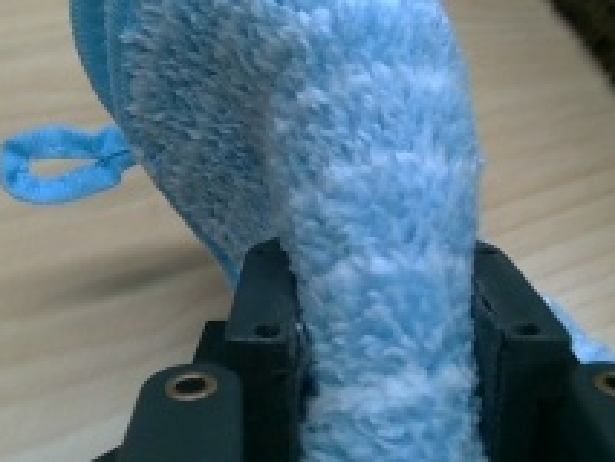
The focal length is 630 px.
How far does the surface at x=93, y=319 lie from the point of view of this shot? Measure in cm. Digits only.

18.8

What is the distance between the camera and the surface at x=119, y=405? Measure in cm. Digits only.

17.3

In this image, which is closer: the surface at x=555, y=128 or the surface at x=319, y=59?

surface at x=319, y=59

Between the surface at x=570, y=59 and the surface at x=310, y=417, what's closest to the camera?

surface at x=310, y=417

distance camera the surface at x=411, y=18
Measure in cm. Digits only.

8.7

